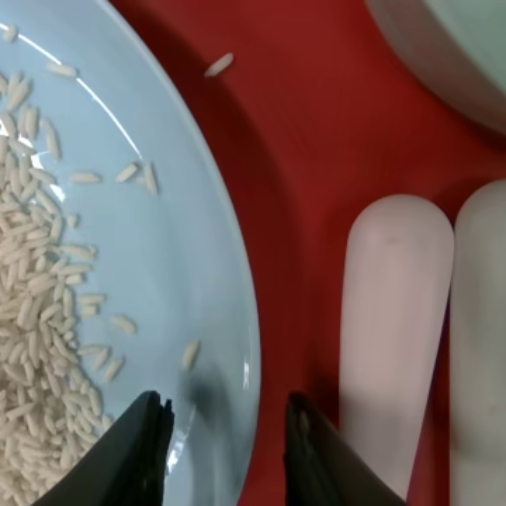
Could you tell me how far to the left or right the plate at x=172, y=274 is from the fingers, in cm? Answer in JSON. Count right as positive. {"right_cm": -1.1}
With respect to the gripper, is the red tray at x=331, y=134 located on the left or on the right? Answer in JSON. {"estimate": "right"}
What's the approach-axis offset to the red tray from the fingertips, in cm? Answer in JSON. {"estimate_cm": 3.1}
